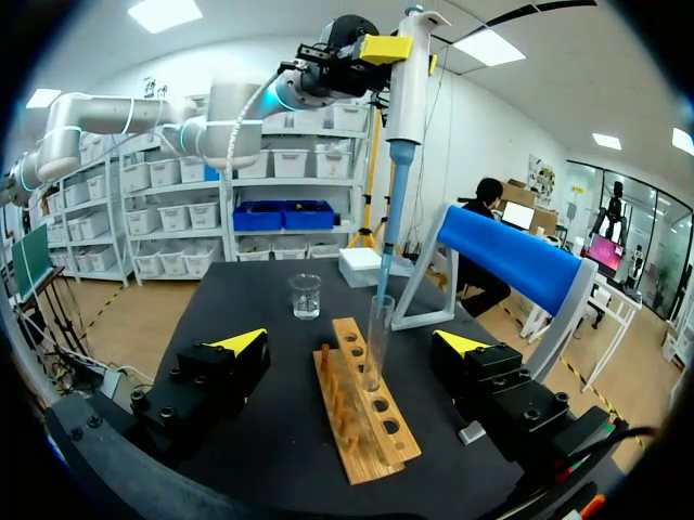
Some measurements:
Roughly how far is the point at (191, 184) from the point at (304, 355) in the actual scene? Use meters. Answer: 1.87 metres
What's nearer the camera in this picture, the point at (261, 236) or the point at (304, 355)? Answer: The point at (304, 355)
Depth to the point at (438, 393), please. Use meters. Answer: 0.30 metres
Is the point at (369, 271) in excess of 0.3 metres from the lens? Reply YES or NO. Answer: YES
